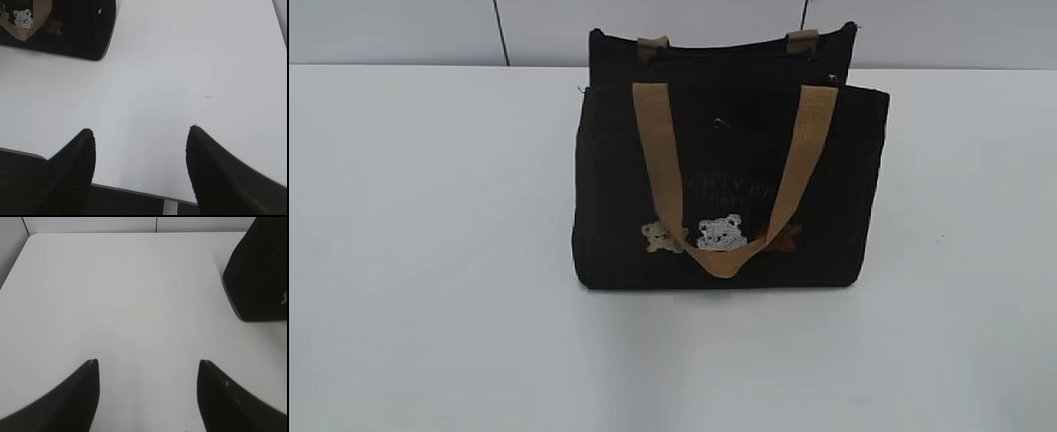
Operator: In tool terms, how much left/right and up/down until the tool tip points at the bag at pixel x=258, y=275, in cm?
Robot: right by 19.9 cm, then up by 0.5 cm
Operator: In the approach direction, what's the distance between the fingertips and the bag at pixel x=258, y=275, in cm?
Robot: about 29.9 cm
